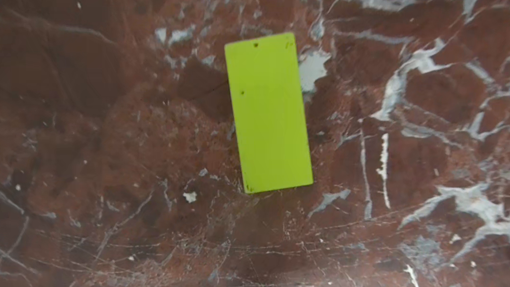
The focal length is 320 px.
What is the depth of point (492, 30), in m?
0.141
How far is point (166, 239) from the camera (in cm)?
15.6
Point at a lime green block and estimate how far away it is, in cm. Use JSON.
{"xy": [261, 62], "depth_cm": 13.4}
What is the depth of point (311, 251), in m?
0.151
